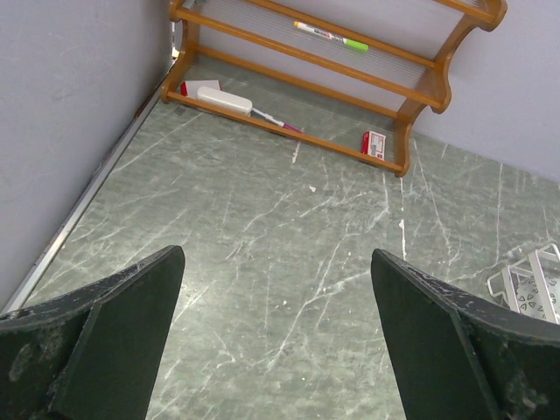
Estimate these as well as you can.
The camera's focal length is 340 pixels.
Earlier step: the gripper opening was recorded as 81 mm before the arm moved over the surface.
**Question:** distance from camera to the point @ 331,35 (centimetres)?
**Answer:** ~62.9 cm

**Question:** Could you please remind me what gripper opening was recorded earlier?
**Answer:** The gripper opening was recorded as 81 mm.

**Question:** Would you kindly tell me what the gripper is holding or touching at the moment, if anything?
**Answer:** Nothing; the gripper is open and empty.

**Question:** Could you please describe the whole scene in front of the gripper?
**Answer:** Two dark gripper fingers reach in from the bottom of the view over a grey-green, marble-like surface. A wooden rack stands against a pale wall at the back, with a few small items on and beneath it. Part of a white, open-framed object is visible at the right edge.

**Question:** Verify: pixel 478,327 has smaller depth from the camera than the small red box @ 374,142. Answer yes or no.
**Answer:** Yes

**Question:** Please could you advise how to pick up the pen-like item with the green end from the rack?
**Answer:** Grip it gently around its middle.

**Question:** Compute the depth of the white eraser-like block @ 223,101 in camera coordinates. Use centimetres.
**Answer:** ~63.3 cm

**Question:** What's the length of the vector from the small red box @ 374,142 to the white eraser-like block @ 223,101 (centimetres)?
**Answer:** ~31.2 cm

